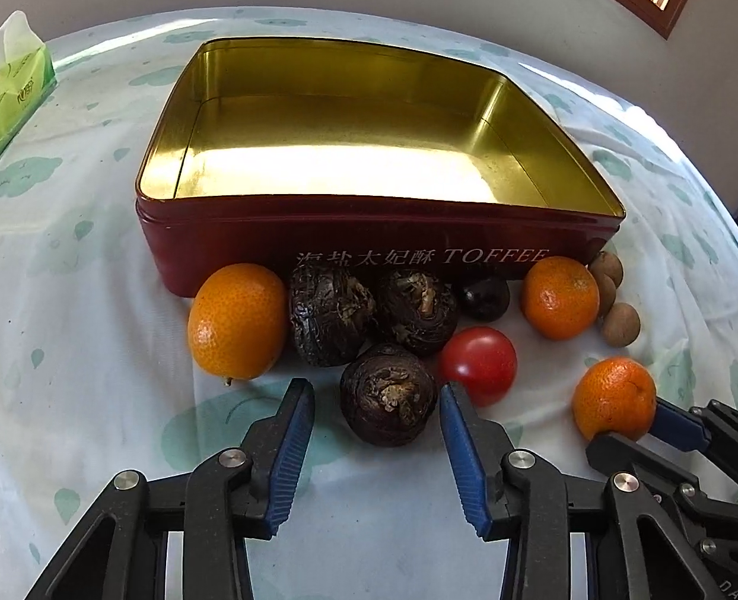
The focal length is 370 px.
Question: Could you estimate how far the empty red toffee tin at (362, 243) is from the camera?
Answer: approx. 13.5 centimetres

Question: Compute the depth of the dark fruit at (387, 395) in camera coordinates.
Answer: approx. 11.3 centimetres

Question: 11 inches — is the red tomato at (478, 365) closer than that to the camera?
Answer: yes

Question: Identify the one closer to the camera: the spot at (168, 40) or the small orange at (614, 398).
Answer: the small orange at (614, 398)

